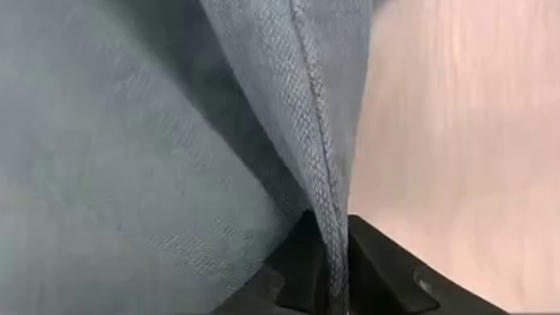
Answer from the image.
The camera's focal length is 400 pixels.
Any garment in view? Yep
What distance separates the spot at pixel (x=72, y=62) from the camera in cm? 17.3 centimeters, roughly.
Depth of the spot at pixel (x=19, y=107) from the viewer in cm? Depth: 16.9 centimeters.
